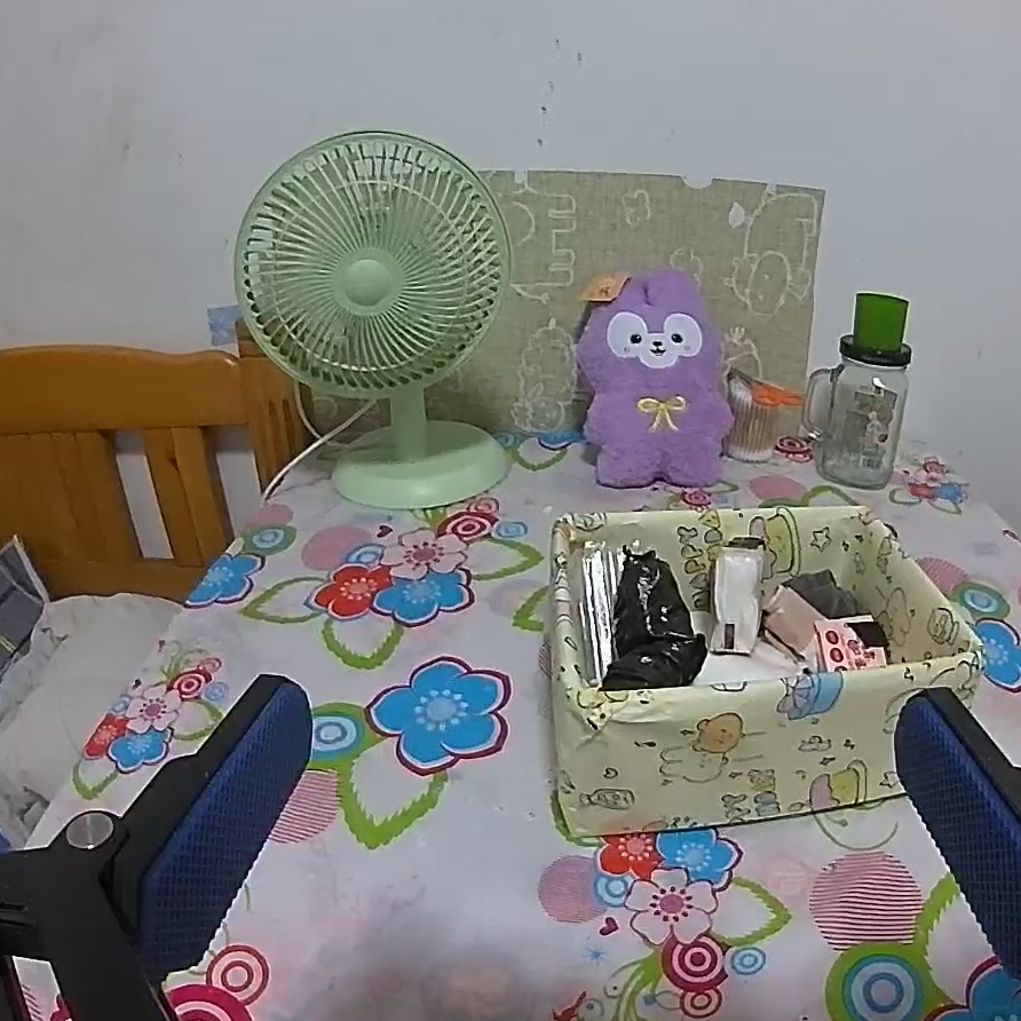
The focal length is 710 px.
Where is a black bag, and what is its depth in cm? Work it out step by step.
Pixel: (650, 626)
Edges: (612, 618), (693, 632)
Span in the image = √((693 − 612)² + (632 − 618)²) = 82 px
Physical span ≈ 4.0 cm
Distance from the camera = focal length × physical span / span in the image = 710 × 4.0 / 82 = 34.6 cm
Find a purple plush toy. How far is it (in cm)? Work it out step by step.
Pixel: (656, 382)
Edges: (587, 388), (724, 375)
Span in the image = √((724 − 587)² + (388 − 375)²) = 138 px
Physical span ≈ 13.2 cm
Distance from the camera = focal length × physical span / span in the image = 710 × 13.2 / 138 = 67.9 cm
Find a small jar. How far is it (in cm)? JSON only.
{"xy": [753, 414], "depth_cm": 69.2}
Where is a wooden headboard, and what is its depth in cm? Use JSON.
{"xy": [55, 460], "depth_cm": 73.1}
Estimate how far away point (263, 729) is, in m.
0.09
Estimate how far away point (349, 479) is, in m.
0.63
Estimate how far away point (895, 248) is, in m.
0.71
